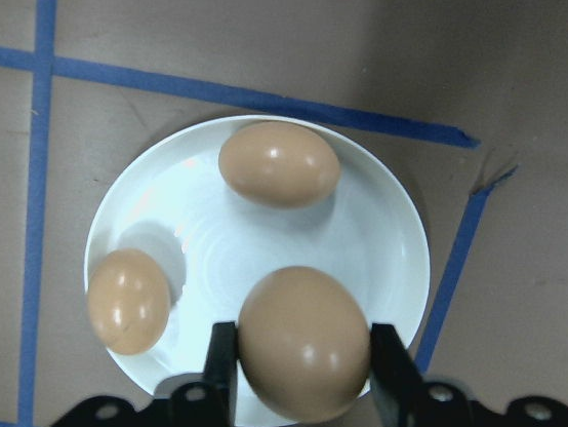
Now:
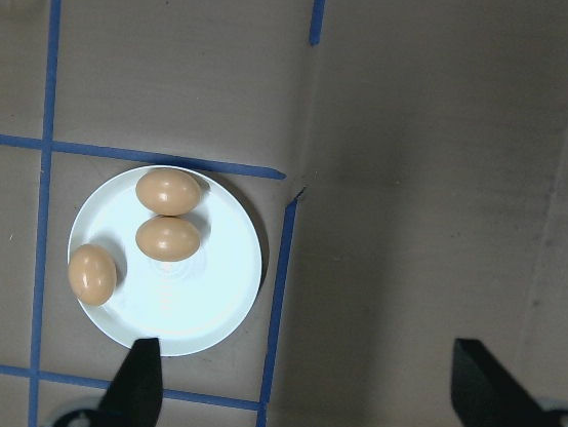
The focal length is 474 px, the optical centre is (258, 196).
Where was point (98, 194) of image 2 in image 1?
[143, 161]
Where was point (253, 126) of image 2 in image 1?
[434, 49]
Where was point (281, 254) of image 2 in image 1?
[447, 272]
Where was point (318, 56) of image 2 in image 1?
out of view
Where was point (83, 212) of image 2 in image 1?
[113, 193]
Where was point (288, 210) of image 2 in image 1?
[473, 201]
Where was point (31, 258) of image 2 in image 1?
[17, 261]
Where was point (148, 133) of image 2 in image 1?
[236, 52]
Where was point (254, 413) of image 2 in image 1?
out of view
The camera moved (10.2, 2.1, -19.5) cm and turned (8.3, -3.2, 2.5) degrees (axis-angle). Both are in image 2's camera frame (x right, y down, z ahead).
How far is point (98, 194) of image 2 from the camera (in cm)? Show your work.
Match in image 1: (143, 161)
Lens distortion: small
Corrected for the turn = (143, 161) rotated by (-8.3, 3.2, -2.5) degrees = (171, 234)
Parallax in x = 171 - 98 = 73 px
Pixels from centre = 171 - 258 = -87 px
Depth = (focal length * move right - pixels from centre * move ahead) / parallax = (474 * 10.2 - (-87) * (-19.5)) / 73 = (4834.8 - 1696.5) / 73 = 3138.3 / 73 = 43.0 cm
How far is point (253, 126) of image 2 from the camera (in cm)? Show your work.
Match in image 1: (434, 49)
Lens distortion: small
Corrected for the turn = (434, 49) rotated by (-8.3, 3.2, -2.5) degrees = (453, 111)
Parallax in x = 453 - 253 = 200 px
Pixels from centre = 453 - 258 = 195 px
Depth = (focal length * move right - pixels from centre * move ahead) / parallax = (474 * 10.2 - 195 * (-19.5)) / 200 = (4834.8 - (-3802.5)) / 200 = 8637.3 / 200 = 43.2 cm
